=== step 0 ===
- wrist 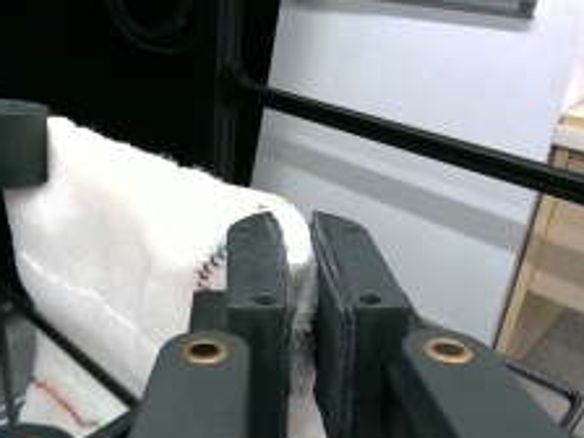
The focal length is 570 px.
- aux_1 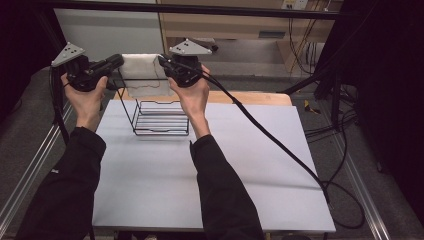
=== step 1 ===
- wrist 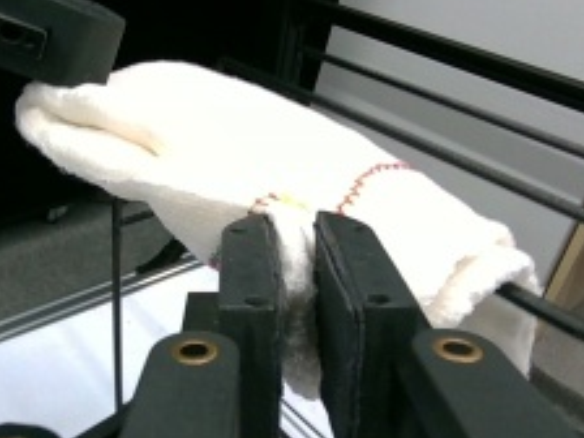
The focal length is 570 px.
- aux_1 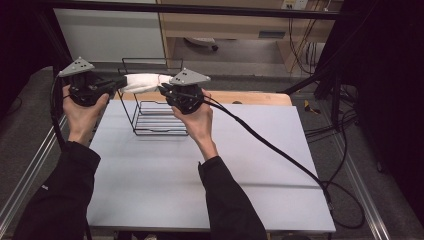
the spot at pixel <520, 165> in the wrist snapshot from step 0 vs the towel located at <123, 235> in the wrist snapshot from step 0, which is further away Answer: The spot at pixel <520, 165> in the wrist snapshot from step 0.
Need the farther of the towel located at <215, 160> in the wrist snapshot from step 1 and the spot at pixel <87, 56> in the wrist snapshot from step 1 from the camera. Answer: The spot at pixel <87, 56> in the wrist snapshot from step 1.
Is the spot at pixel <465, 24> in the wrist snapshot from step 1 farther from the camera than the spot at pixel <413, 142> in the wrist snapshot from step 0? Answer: Yes.
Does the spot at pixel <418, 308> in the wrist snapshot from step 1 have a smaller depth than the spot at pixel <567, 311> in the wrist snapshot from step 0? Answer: Yes.
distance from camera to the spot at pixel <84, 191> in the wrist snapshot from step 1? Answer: 5.4 feet.
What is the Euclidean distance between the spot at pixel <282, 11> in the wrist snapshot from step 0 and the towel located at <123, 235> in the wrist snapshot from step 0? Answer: 4.9 feet.
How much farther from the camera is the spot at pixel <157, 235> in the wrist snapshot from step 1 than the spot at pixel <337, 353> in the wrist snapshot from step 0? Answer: 5.5 feet.
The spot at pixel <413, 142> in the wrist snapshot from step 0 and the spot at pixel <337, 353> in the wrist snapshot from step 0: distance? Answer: 3.3 feet.
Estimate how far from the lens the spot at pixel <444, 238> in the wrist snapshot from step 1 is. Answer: 0.3 feet.
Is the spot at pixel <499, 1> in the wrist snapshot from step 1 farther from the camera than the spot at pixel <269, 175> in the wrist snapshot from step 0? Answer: No.
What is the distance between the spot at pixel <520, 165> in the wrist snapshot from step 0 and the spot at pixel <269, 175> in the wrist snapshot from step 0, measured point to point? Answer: 3.0 feet.
